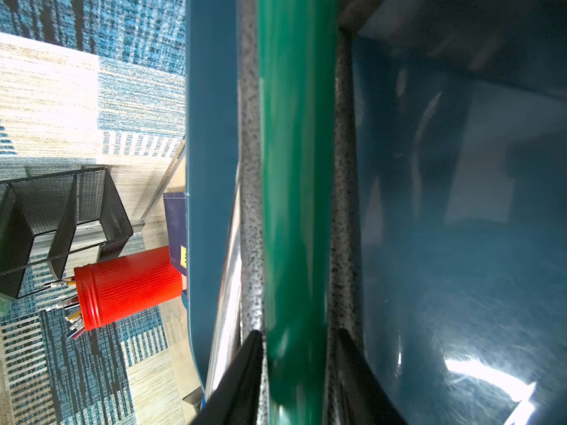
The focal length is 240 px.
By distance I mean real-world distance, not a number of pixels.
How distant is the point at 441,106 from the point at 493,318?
0.326ft

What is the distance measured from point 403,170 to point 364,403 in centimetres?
10.9

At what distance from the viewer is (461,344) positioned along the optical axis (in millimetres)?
121

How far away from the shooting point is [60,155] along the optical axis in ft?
1.236

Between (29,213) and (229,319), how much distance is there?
590 mm

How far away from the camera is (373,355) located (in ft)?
0.546

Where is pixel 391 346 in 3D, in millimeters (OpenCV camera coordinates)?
(72, 82, 155)

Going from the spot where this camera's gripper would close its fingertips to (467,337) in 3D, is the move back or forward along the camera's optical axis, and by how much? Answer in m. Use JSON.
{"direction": "forward", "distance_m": 0.023}

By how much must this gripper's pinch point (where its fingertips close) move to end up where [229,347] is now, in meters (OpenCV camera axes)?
(-0.032, 0.010, 0.020)

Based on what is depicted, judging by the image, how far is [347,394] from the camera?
7.0cm

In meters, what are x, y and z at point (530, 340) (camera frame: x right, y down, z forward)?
(0.110, 0.053, 0.100)

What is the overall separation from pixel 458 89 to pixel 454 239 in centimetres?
6.7

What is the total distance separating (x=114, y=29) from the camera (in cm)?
22.4

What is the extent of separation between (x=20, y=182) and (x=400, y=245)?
20.53 inches

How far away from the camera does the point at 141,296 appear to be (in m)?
0.465

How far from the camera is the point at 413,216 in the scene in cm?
13.1

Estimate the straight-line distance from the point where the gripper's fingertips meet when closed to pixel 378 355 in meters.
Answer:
0.100

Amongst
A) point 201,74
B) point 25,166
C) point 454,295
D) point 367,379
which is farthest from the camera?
point 25,166

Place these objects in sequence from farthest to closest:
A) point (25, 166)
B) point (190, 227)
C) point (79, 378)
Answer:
point (79, 378), point (25, 166), point (190, 227)

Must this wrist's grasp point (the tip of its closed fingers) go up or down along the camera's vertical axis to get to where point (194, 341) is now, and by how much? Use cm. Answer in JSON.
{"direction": "down", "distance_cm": 7.1}

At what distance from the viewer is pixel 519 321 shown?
3.99 inches

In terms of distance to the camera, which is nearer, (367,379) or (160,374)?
(367,379)

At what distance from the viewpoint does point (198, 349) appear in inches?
9.77

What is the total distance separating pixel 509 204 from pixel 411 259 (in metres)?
0.052

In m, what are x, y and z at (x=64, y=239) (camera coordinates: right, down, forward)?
(-0.380, 0.044, 0.442)

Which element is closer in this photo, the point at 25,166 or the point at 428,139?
the point at 428,139
